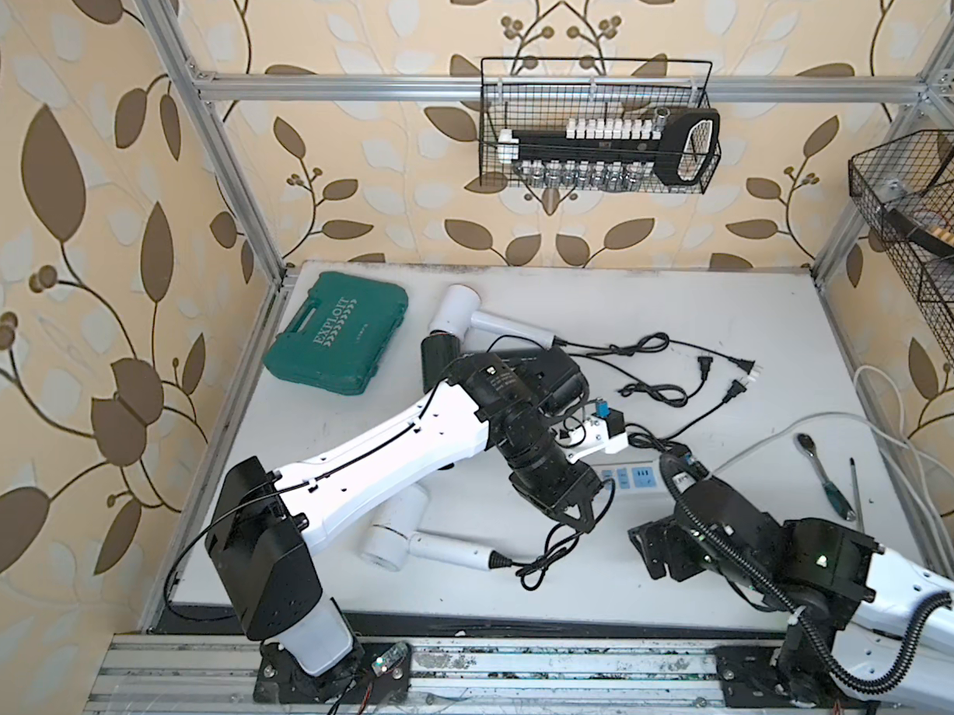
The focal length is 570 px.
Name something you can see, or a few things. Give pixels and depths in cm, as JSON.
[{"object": "green plastic tool case", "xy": [337, 340], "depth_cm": 105.4}, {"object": "black white socket set", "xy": [676, 145], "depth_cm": 84.8}]
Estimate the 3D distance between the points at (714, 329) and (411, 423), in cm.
80.3
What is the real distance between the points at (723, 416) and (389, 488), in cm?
71.4
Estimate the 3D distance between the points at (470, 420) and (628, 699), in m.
0.497
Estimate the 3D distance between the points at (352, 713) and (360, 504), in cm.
44.6
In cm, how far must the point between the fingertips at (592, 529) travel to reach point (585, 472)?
11.1
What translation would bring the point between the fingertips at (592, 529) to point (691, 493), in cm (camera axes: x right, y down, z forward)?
9.2, -6.9, -8.7
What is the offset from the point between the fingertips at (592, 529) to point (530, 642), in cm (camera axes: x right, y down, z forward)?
-7.2, 18.5, 9.0
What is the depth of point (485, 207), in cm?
113.4
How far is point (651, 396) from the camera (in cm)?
102.7
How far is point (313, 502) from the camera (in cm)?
44.6
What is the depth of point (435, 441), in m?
0.494
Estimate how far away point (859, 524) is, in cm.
87.7
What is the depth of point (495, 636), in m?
0.803
